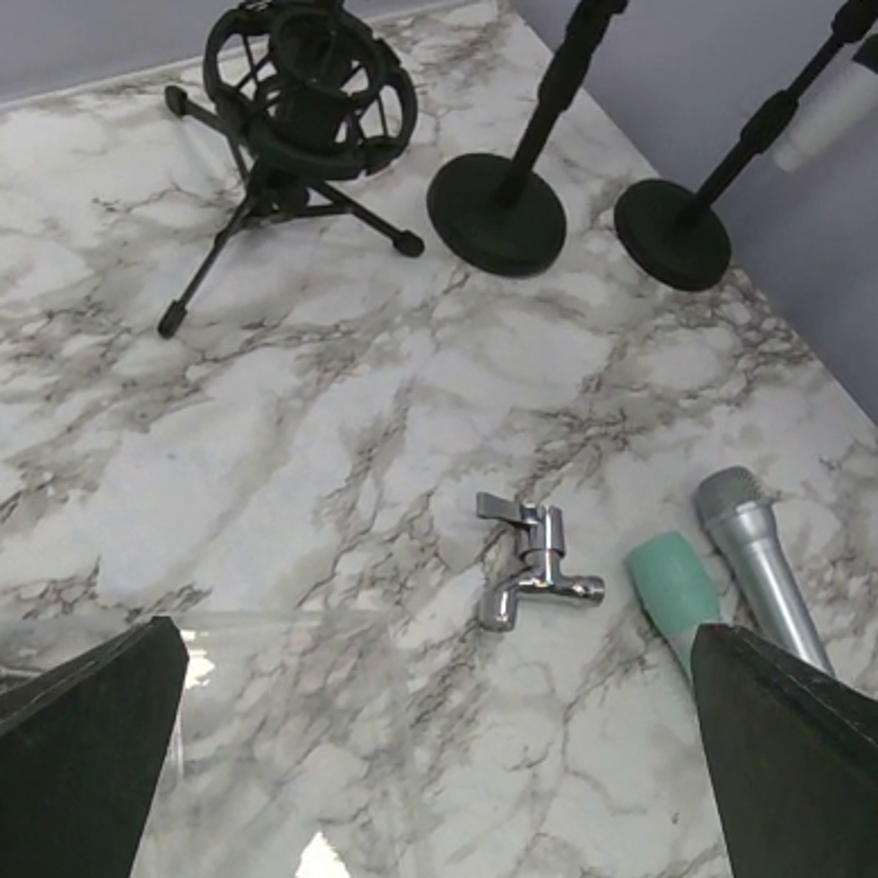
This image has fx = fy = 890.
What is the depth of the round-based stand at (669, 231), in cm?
74.5
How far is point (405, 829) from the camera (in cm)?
46.3
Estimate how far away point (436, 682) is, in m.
0.50
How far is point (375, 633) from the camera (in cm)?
50.1
